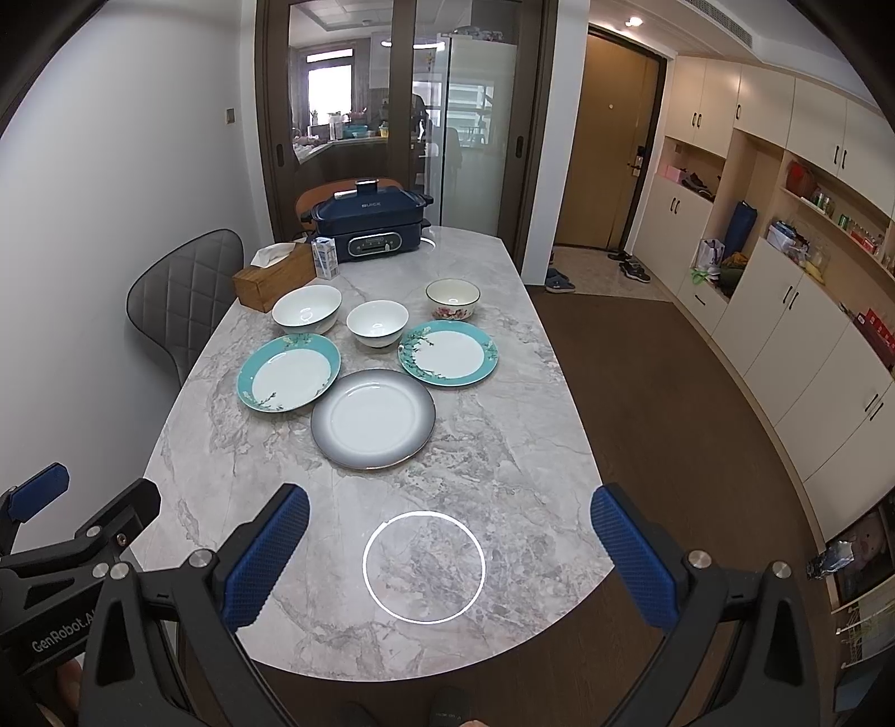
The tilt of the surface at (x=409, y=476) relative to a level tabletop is 0 deg.
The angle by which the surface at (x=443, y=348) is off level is 1 deg.
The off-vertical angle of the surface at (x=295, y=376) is 89 deg.
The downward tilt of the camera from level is 43 deg.
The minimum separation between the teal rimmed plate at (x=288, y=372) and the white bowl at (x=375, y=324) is 0.041 metres.
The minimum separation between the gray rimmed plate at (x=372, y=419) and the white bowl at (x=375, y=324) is 0.050 metres.
